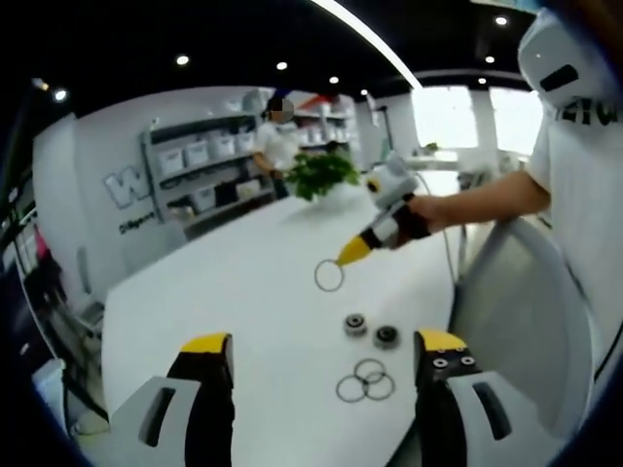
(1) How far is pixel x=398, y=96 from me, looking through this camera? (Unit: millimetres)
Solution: About 3977mm from the camera.
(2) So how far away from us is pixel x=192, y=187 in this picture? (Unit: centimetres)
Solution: I'd estimate 226.7cm.
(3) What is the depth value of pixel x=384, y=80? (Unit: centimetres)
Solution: It's roughly 346.5cm from the lens.
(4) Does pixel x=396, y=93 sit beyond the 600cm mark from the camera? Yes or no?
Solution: no
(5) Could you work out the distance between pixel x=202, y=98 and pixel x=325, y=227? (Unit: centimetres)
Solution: My estimate is 279.0cm.
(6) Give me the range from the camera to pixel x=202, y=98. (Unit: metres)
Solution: That's 2.047m.
